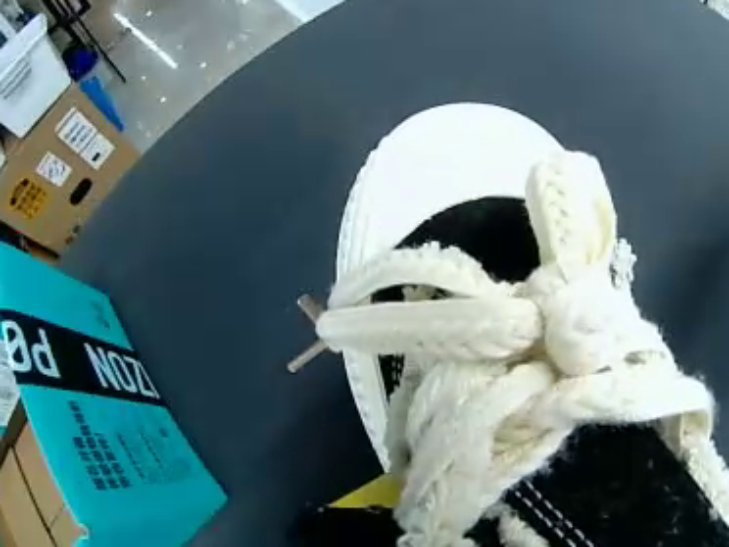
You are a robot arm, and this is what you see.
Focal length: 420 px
Report the point-to-point distance between point (228, 430) and point (116, 340). Give it in millimeters.
125 mm

In this picture, how far from the camera is point (679, 204)? Give it in millimeters.
266 mm

At what distance from the camera does point (116, 340) appear? Give it in millimeters.
300 mm

Where along the depth axis is point (118, 81), counting from the camera? Give it in millimeters.
1871 mm

